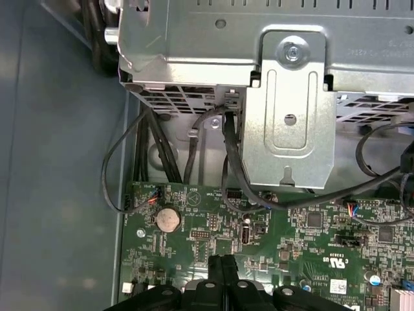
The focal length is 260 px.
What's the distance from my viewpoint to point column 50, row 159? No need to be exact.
130 millimeters

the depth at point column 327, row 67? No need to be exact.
138 millimeters

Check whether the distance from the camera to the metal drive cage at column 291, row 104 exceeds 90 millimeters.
Yes

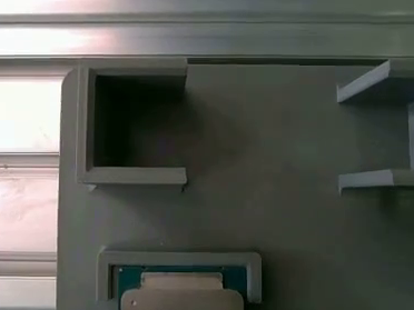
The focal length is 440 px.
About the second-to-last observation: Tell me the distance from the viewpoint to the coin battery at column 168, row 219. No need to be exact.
215 millimeters

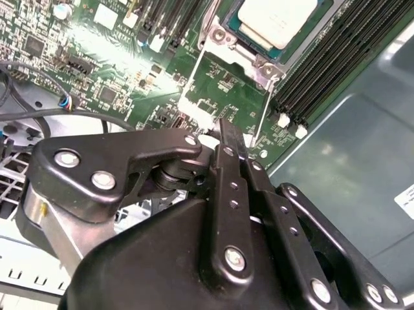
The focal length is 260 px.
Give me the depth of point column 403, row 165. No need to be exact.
149 millimeters

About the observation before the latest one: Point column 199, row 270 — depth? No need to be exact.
156 millimeters

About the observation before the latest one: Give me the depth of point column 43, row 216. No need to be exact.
170 millimeters

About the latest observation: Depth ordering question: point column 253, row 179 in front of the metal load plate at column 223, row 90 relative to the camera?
Yes

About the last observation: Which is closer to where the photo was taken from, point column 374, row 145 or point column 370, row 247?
Point column 370, row 247

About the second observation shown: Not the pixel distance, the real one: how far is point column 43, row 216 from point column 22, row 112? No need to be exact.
43 millimeters

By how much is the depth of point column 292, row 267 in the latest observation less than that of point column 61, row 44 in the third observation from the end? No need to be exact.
64 millimeters

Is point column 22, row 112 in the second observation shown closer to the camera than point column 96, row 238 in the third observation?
No

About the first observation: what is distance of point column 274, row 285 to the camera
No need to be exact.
212 millimeters

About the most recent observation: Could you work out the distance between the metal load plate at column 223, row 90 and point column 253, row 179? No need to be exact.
113 millimeters

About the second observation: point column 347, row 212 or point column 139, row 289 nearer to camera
Point column 139, row 289

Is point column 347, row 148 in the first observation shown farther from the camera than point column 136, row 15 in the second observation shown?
Yes

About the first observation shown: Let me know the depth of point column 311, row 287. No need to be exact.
212 millimeters

